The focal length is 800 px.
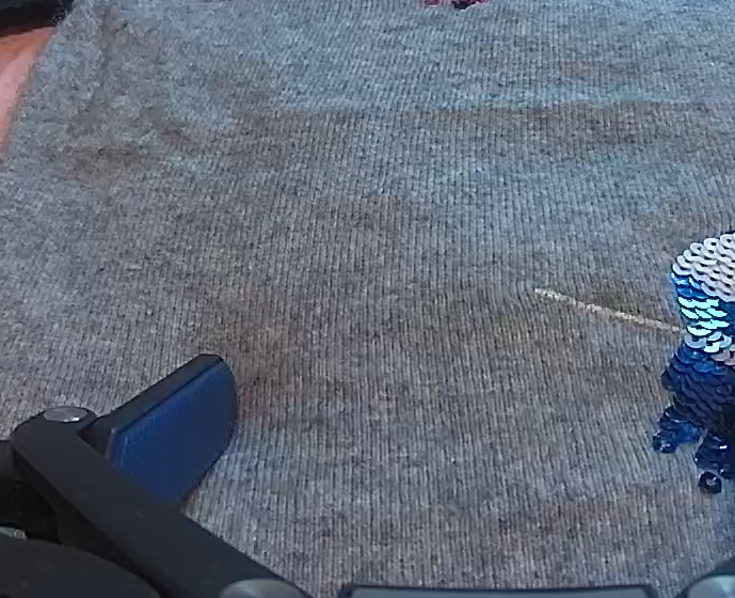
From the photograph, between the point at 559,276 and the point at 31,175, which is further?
the point at 31,175

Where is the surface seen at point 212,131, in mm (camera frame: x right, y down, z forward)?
(-39, -41, 196)

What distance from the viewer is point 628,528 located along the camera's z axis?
0.117 m

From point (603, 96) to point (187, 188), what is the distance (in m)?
0.107

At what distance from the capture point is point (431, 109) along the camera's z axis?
19.7cm

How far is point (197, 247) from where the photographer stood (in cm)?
17.1

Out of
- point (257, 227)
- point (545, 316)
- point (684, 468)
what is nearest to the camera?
point (684, 468)

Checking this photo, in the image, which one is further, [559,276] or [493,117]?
[493,117]

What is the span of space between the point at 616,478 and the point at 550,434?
0.045 ft

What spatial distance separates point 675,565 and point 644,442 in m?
0.023

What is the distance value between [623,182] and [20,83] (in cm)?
19.1

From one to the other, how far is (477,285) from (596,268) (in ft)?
0.079

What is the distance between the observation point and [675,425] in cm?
12.7

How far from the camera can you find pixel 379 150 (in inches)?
7.38

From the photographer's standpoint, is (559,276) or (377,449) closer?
(377,449)

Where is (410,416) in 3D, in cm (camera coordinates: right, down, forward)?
(0.7, 2.0, 13.7)

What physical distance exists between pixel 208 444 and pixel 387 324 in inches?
1.67

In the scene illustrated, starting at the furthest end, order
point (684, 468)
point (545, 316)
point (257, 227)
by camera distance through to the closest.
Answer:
point (257, 227) → point (545, 316) → point (684, 468)

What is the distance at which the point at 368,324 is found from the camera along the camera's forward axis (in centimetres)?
15.2

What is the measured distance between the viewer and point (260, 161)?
0.188 meters

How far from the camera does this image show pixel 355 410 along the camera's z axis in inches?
5.50

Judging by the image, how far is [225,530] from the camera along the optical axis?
12.6 centimetres

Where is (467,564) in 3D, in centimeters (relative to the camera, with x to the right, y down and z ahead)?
(1.4, 4.1, 11.7)
